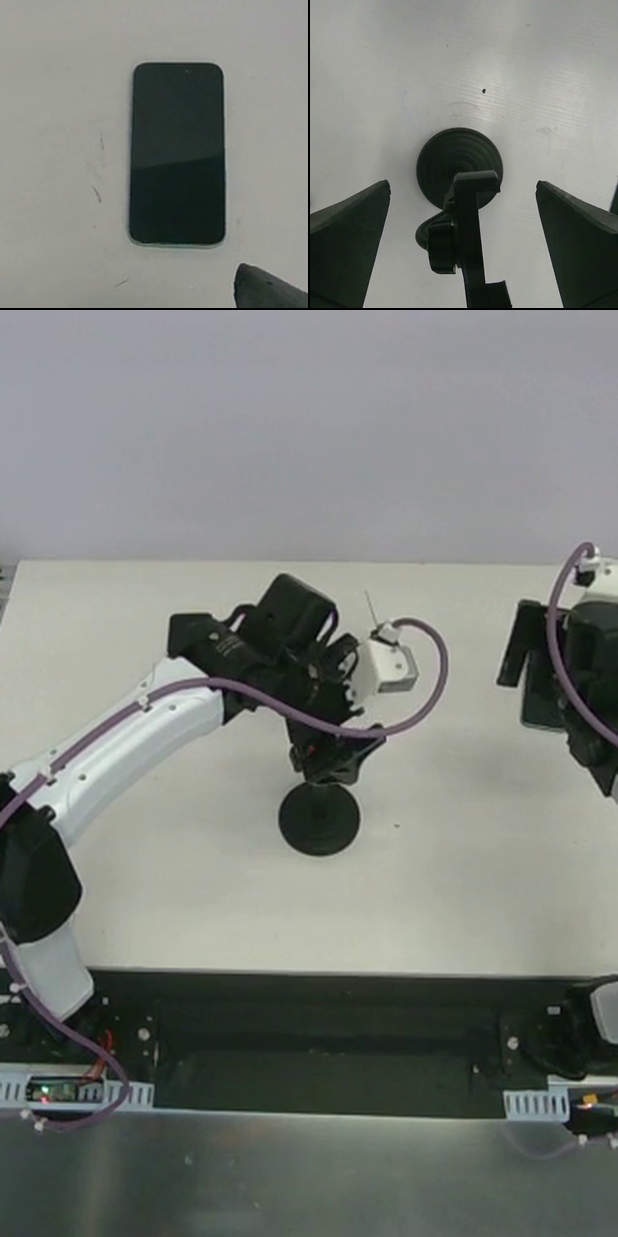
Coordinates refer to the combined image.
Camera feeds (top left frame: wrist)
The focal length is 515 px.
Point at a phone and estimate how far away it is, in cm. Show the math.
Position in the image: (178, 153)
Edges: (131, 154), (224, 154)
Span in the image = 224 - 131 = 93 px
True span ≈ 7.0 cm
Depth = focal length · true span / span in the image = 515 · 7.0 / 93 = 38.8 cm
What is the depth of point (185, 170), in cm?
38.4
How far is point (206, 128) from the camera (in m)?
0.391
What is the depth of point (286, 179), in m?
0.383
